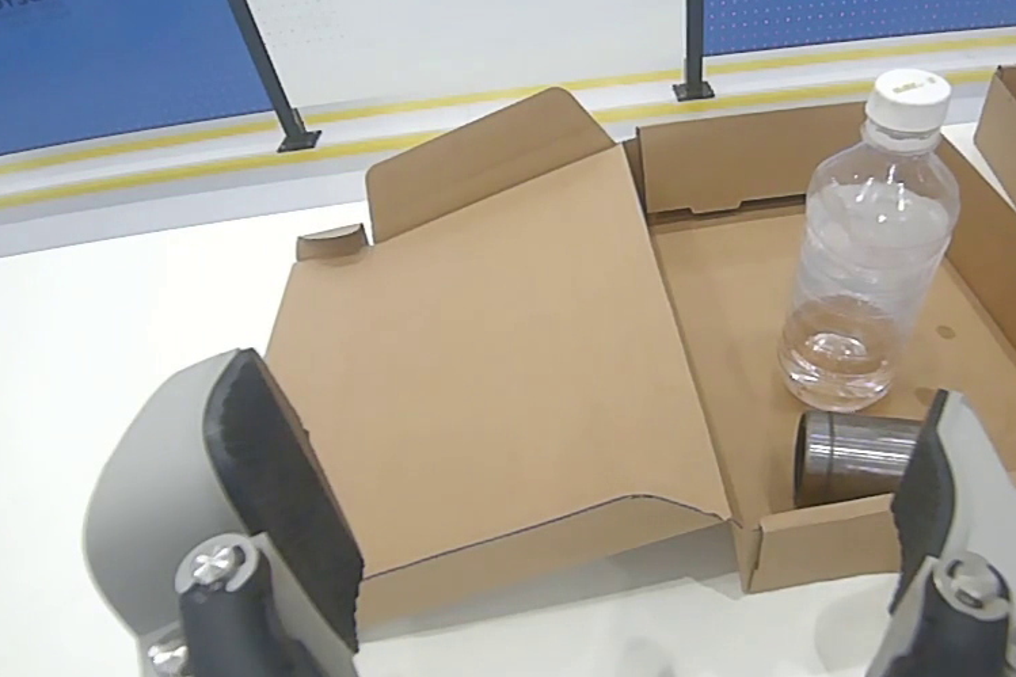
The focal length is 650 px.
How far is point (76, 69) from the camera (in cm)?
208.5
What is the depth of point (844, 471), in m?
0.295
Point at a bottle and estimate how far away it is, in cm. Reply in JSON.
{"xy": [862, 270], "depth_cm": 29.5}
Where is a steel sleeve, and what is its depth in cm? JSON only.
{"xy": [855, 456], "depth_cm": 29.6}
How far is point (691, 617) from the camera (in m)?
0.303
